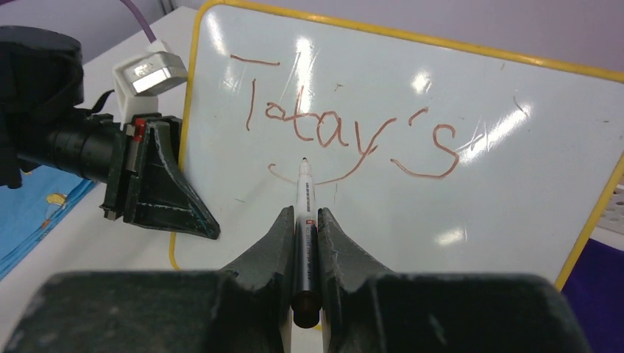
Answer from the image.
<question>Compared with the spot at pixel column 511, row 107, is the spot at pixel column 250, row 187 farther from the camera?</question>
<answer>yes</answer>
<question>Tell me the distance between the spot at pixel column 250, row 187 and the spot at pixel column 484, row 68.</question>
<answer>0.216 m</answer>
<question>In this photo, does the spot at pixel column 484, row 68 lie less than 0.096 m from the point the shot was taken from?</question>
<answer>no</answer>
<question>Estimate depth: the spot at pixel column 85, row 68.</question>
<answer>It's about 0.621 m away.</answer>
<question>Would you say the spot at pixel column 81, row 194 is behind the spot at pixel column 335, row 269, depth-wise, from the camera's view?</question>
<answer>yes</answer>
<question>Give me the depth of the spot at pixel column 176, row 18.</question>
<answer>Somewhere near 0.739 m.</answer>
